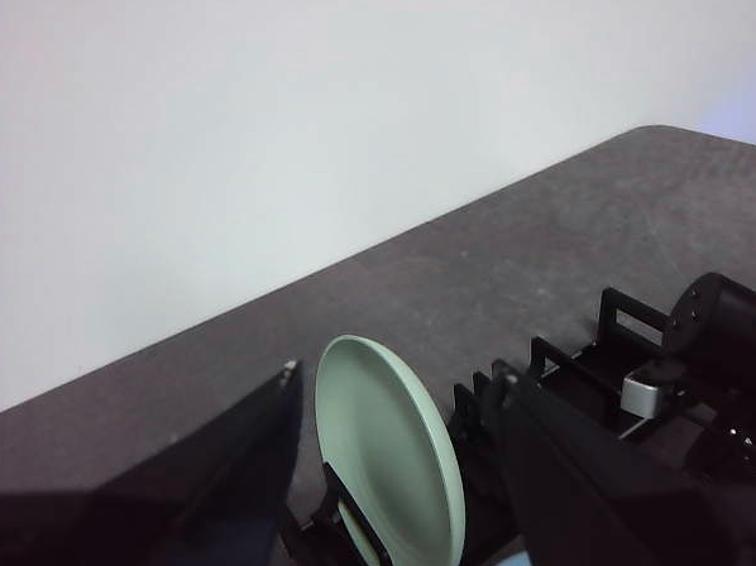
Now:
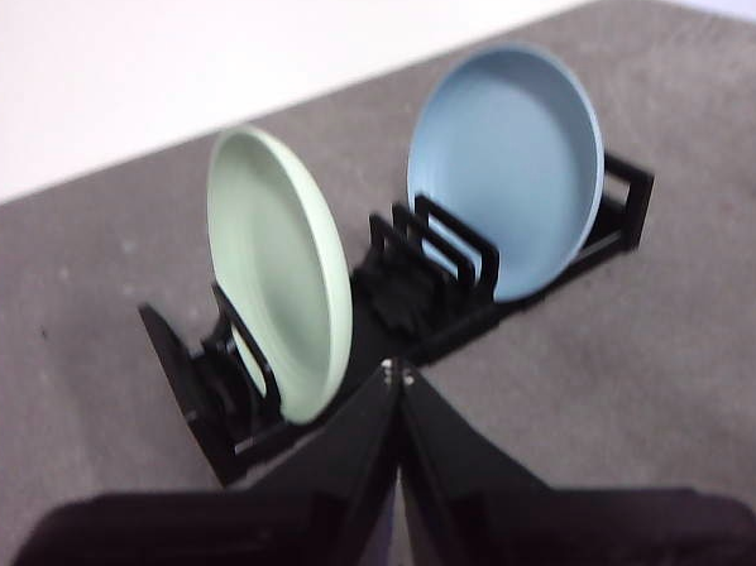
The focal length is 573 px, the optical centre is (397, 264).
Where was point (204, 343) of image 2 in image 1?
[313, 516]
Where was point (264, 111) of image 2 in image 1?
[334, 261]
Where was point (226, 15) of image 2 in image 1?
[303, 187]
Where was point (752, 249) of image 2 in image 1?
out of view
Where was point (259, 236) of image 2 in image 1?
[361, 417]
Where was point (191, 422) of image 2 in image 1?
out of view
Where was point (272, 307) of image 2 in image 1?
[374, 481]
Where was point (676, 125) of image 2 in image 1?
[721, 266]
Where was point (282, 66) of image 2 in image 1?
[349, 221]
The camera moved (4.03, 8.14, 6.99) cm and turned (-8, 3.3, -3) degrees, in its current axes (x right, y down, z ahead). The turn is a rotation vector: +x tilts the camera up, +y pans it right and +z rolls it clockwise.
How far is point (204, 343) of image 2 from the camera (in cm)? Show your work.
Match in image 1: (313, 516)
Lens distortion: small
Corrected for the turn = (313, 516) rotated by (8, -3.3, 3) degrees = (273, 422)
Parallax in y = 422 - 343 = 79 px
Pixels from centre = 422 - 264 = 158 px
Depth = (focal length · move down - pixels from centre · move ahead) / parallax = (573 · 8.14 - 158 · 6.99) / 79 = (4664.22 - 1104.42) / 79 = 3559.8 / 79 = 45.1 cm
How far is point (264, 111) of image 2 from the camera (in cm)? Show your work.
Match in image 1: (334, 261)
Lens distortion: small
Corrected for the turn = (334, 261) rotated by (8, -3.3, 3) degrees = (302, 176)
Parallax in y = 176 - 111 = 65 px
Pixels from centre = 176 - 264 = -88 px
Depth = (focal length · move down - pixels from centre · move ahead) / parallax = (573 · 8.14 - (-88) · 6.99) / 65 = (4664.22 - (-615.12)) / 65 = 5279.34 / 65 = 81.2 cm
